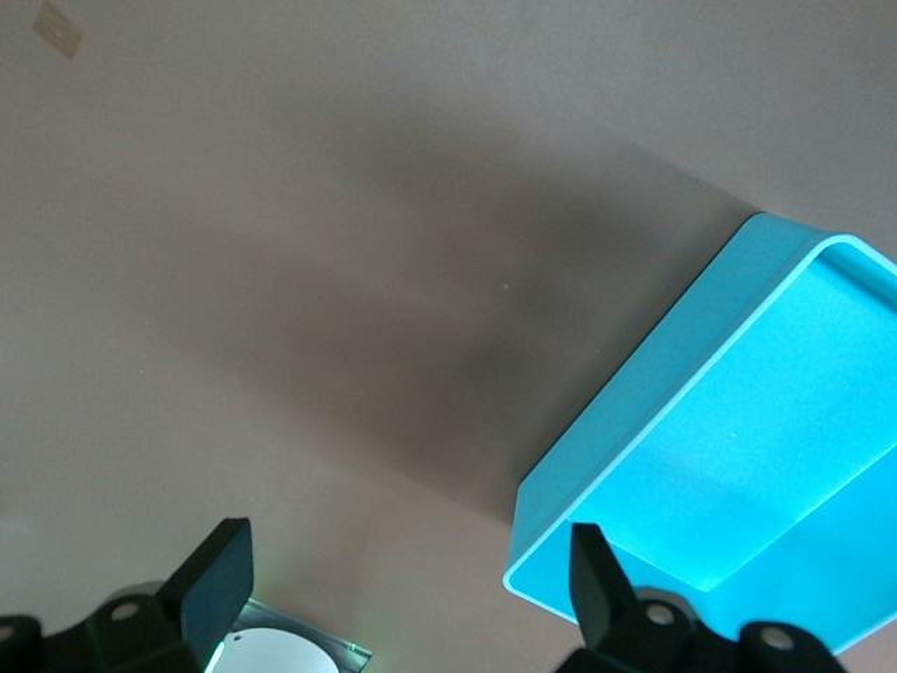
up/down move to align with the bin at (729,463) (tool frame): down: 0.078 m
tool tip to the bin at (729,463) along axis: 0.279 m
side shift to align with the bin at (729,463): right: 0.246 m
